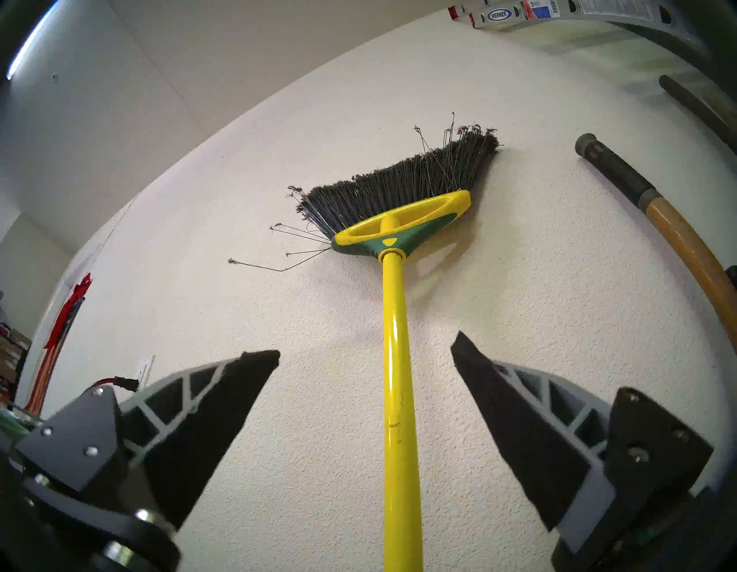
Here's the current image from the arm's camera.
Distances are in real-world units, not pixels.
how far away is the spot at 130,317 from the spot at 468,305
about 1.023 meters
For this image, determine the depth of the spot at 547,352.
about 0.290 meters
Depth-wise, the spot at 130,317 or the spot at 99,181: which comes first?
the spot at 130,317
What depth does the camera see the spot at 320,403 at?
about 0.374 meters
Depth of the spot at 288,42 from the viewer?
about 1.614 meters
